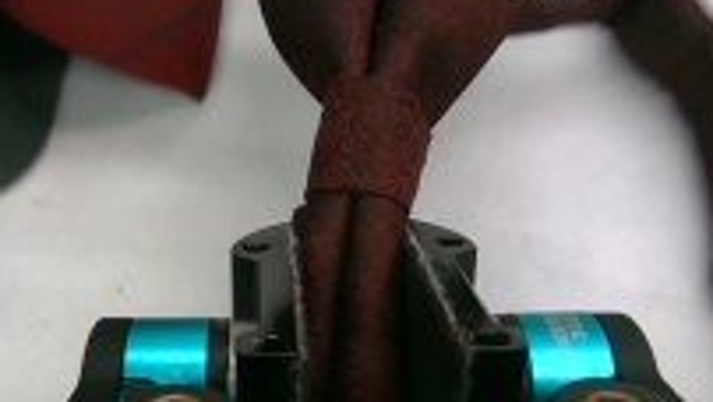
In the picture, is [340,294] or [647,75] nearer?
[340,294]

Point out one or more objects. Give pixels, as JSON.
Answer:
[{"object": "bow tie", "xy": [379, 139]}]

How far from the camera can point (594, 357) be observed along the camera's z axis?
80 mm

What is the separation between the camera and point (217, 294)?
0.136 m

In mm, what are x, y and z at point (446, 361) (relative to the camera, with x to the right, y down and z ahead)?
(9, 17, 81)

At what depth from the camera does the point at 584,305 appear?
5.22 inches

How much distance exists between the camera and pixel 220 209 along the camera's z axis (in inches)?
5.55

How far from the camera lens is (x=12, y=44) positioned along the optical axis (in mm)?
129

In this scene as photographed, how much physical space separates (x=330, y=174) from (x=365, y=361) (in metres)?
0.024

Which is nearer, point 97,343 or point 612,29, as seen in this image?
point 97,343

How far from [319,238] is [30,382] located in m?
0.070

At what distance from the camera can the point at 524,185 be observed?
140 millimetres

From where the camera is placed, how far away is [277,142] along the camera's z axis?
145 mm

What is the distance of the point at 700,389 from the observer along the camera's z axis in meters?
0.128

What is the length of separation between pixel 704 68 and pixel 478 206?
4.6 centimetres

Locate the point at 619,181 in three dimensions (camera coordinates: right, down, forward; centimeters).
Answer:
(4.5, -0.3, 14.0)
